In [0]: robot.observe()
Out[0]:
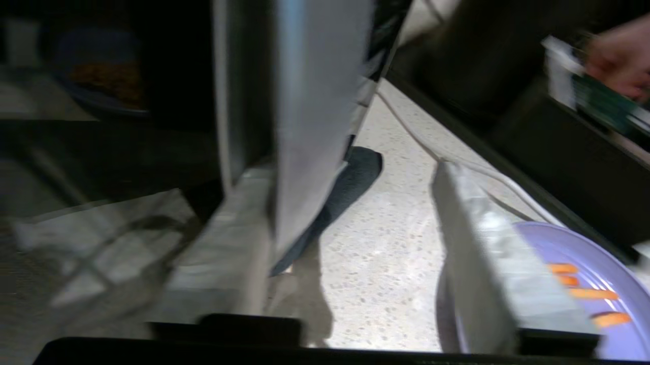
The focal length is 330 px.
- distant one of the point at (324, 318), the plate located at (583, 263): The plate located at (583, 263)
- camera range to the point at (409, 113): 337 millimetres
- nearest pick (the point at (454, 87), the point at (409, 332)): The point at (409, 332)
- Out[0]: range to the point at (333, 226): 265 millimetres
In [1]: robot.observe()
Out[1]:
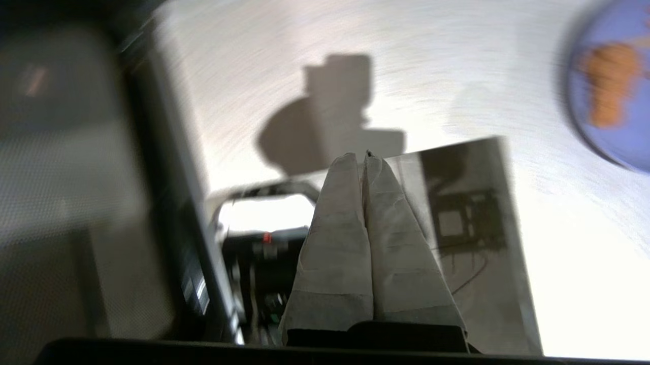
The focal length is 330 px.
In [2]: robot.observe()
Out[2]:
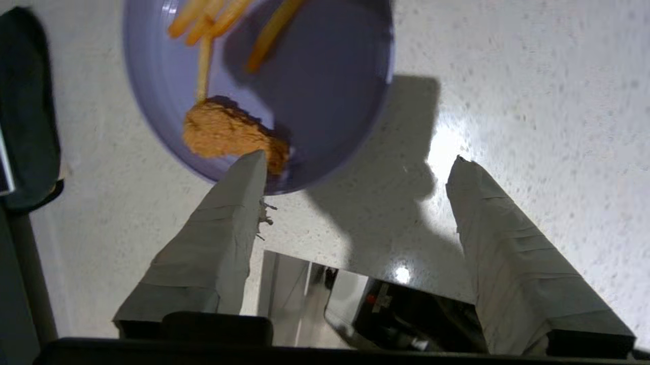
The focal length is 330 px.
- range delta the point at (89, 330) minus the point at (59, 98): 85 millimetres
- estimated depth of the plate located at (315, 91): 249 millimetres
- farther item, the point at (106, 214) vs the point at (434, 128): The point at (106, 214)
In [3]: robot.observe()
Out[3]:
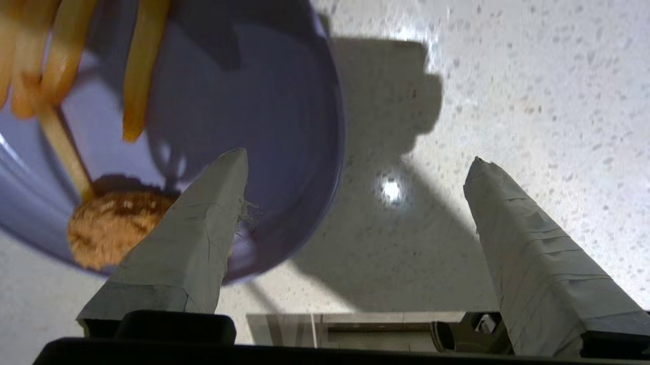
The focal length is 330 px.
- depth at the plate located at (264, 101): 160 millimetres
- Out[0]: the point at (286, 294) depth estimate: 230 millimetres
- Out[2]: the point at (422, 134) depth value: 244 millimetres
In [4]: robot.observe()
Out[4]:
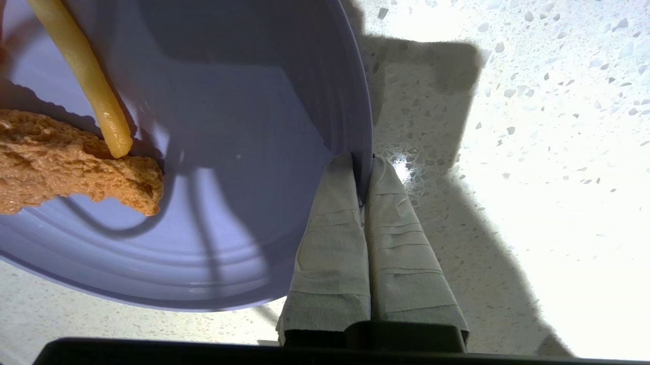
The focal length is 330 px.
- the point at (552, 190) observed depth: 146 millimetres
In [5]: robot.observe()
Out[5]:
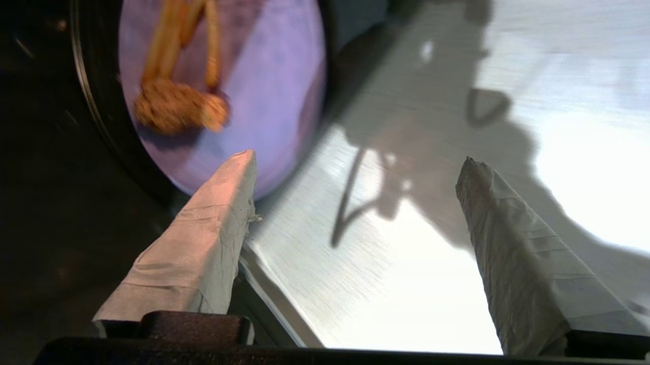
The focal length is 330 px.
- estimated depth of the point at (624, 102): 192 millimetres
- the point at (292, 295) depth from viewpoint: 336 millimetres
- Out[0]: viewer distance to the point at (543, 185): 326 millimetres
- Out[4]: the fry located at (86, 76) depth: 124 millimetres
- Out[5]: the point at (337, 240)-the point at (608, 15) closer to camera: The point at (608, 15)
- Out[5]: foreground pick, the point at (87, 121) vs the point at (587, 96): The point at (587, 96)
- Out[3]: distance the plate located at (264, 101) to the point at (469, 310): 206 millimetres
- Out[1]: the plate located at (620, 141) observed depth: 328 millimetres
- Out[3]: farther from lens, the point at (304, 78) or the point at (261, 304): The point at (261, 304)
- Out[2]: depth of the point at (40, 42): 274 millimetres
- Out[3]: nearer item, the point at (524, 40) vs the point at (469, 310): The point at (524, 40)
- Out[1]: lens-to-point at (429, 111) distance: 331 millimetres
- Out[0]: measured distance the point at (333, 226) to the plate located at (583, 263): 232 millimetres
